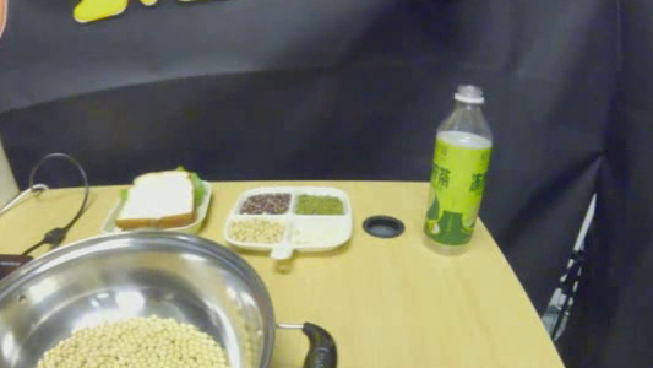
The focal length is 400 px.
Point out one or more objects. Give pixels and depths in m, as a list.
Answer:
- sandwich (157, 201): 0.516 m
- green bottle (458, 171): 0.402 m
- table (479, 348): 0.299 m

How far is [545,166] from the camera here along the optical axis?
2.411ft

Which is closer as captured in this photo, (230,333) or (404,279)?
(230,333)

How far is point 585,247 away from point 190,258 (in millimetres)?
868

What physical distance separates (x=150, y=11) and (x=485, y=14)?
0.611 m

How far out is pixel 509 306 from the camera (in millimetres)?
350

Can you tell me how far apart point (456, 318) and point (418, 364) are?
75 millimetres

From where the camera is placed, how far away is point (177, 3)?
617 mm

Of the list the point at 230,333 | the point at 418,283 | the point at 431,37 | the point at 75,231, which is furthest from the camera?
the point at 431,37

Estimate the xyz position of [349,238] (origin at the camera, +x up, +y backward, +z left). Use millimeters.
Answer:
(-76, -484, -29)

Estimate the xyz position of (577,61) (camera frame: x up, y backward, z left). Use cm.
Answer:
(30.1, -64.4, -50.5)

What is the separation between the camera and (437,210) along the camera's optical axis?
43.2 centimetres

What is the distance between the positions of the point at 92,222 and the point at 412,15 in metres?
0.677

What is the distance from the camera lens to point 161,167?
2.413 ft

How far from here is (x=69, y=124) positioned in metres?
0.676

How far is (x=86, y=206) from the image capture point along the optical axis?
596 mm

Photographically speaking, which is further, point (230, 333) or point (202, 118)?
point (202, 118)

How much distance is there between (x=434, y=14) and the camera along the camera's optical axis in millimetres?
652
